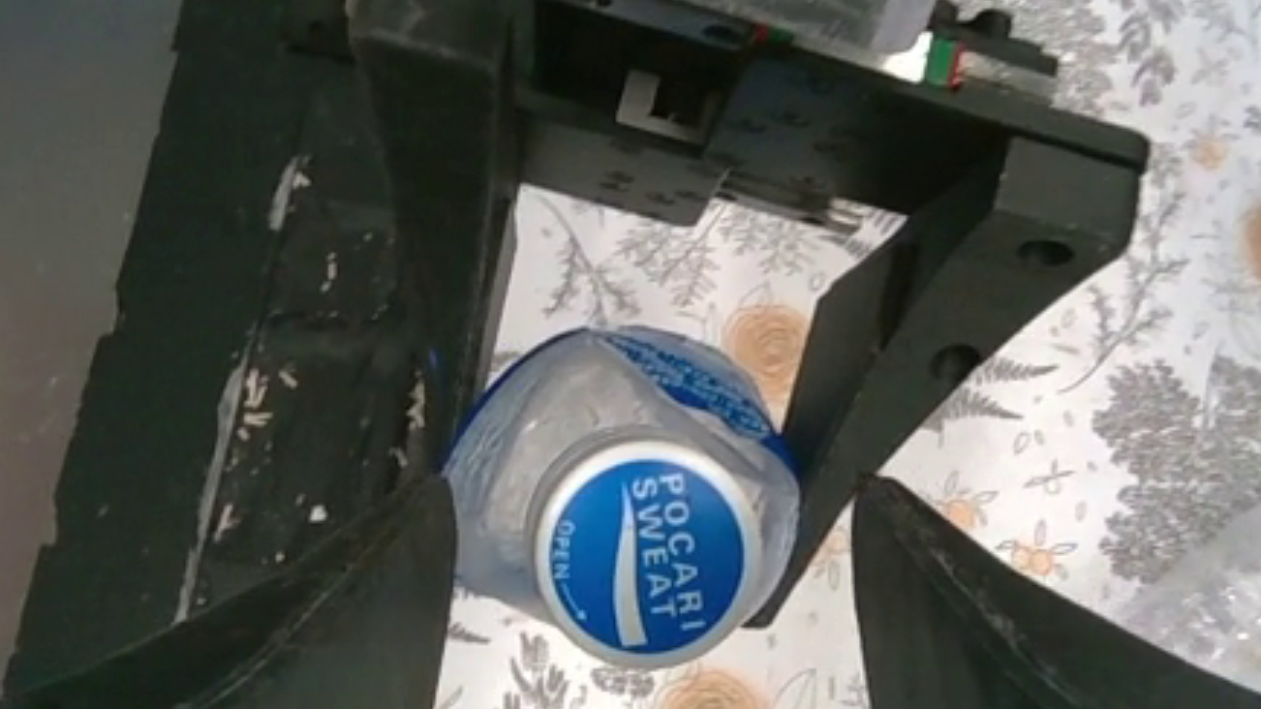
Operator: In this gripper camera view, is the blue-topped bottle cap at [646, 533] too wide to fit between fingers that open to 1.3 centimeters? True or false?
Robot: true
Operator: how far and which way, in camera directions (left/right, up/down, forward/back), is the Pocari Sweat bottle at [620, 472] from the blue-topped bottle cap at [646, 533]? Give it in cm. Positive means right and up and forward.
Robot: (-0.3, 0.8, 0.1)
